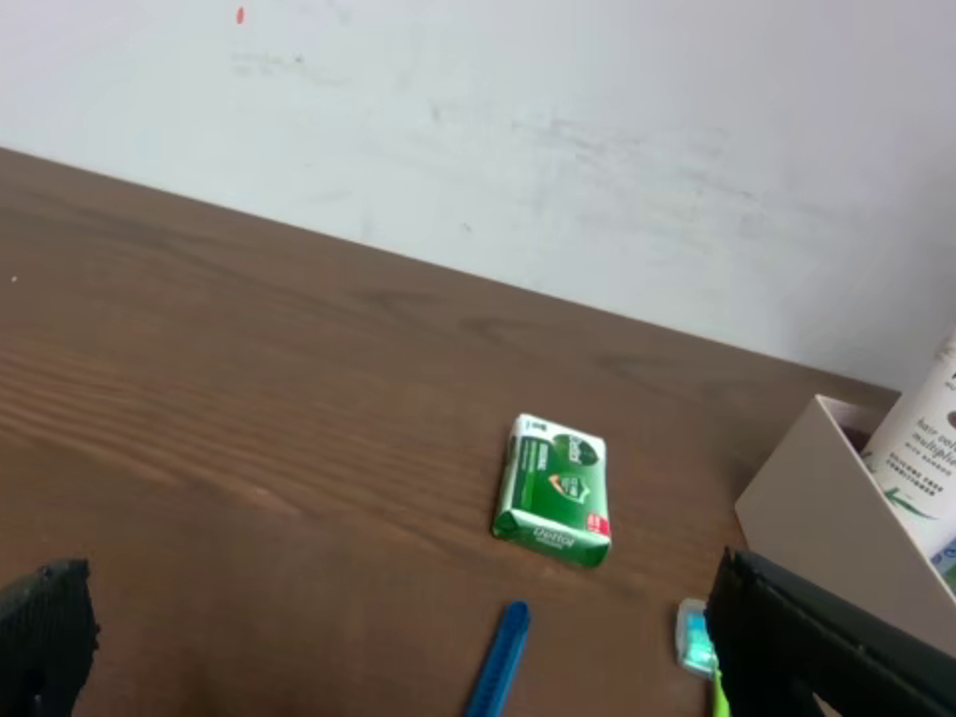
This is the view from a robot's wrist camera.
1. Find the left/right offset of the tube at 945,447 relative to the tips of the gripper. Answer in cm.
That's 25.6 cm right.
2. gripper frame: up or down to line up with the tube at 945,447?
You'd move down.
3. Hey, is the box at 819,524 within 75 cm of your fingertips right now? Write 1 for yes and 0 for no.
1
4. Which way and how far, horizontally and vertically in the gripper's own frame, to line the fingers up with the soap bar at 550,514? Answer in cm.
It's 8.2 cm right and 14.3 cm down.
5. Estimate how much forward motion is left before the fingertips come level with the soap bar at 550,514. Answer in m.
0.190 m along the approach axis.
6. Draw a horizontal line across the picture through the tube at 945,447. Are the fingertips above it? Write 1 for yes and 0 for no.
0.
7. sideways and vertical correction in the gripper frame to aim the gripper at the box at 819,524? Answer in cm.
The gripper should go 21.9 cm right and 14.6 cm down.
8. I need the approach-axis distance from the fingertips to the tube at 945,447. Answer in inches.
7.0 in in the pointing direction.
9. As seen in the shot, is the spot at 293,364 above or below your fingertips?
The spot at 293,364 appears above the fingertips in the shot.
